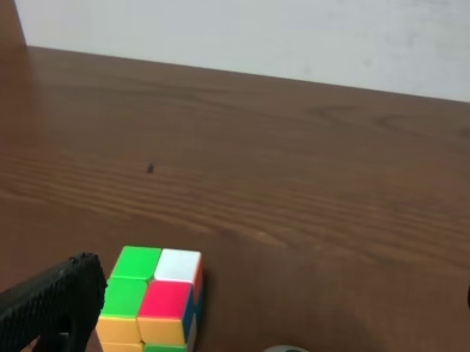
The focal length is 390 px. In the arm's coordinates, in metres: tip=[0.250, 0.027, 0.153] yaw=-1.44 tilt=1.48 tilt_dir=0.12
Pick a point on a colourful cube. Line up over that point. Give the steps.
Colourful cube: at (154, 295)
Spot straight below the gripper: below the picture
Gap right in the picture: about -0.061 m
Gap up in the picture: about 0.078 m
Picture right, in the arm's axes = (cos(yaw), sin(yaw)) = (cos(-1.44), sin(-1.44)) = (0.130, -0.991)
Picture up, in the arm's axes = (-sin(yaw), cos(yaw)) = (0.991, 0.130)
Move = gap right * picture right + gap up * picture up = -0.061 * (0.130, -0.991) + 0.078 * (0.991, 0.130) = (0.069, 0.071) m
Target = tip + move = (0.250, 0.027) + (0.069, 0.071) = (0.319, 0.098) m
Distance to move = sqrt(0.069^2 + 0.071^2) = 0.099 m
Lined up before the move (within 0.02 m)? 0.099 >= 0.02, so no
